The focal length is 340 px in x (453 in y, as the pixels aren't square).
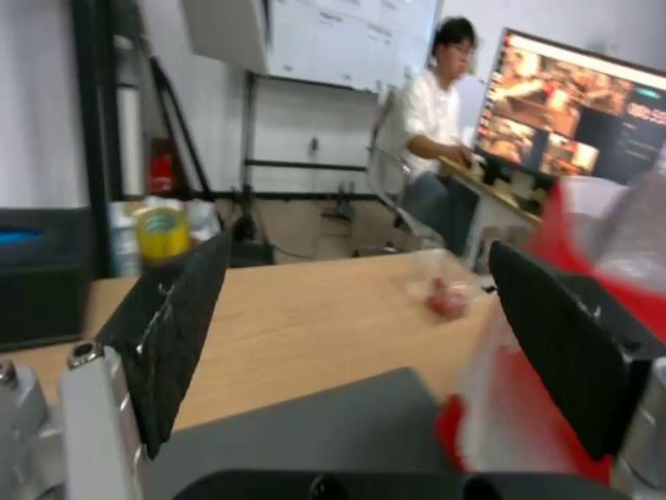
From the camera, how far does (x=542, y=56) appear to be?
1235mm

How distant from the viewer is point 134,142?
1.445 metres

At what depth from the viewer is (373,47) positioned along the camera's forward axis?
2.741 metres

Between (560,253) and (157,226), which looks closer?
(560,253)

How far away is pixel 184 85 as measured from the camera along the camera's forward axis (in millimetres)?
2417

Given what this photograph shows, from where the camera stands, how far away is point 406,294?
27.45 inches

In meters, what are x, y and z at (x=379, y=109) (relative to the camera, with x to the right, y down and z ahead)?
(0.316, -0.702, 2.206)

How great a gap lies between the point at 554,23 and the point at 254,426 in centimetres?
417.2

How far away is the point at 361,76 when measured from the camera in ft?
9.095

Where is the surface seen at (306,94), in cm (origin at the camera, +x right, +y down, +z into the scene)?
(-20.5, -98.3, 278.9)

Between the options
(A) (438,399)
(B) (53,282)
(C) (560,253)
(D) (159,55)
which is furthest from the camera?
(D) (159,55)

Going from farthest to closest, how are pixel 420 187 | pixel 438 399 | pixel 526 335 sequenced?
pixel 420 187 > pixel 438 399 > pixel 526 335

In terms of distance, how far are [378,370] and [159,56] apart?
2447 mm

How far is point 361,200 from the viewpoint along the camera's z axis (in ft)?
11.184

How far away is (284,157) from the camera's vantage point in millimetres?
2914

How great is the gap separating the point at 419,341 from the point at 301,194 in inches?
102.89

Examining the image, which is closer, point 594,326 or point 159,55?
point 594,326

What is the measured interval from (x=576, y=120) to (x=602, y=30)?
3.426 m

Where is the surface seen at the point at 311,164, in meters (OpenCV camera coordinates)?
(-0.182, -0.584, 2.986)

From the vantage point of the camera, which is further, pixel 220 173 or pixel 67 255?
pixel 220 173

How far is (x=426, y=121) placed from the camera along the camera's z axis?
6.540 ft

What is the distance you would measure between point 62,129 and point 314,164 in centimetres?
240.1

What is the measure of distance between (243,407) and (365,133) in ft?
9.615
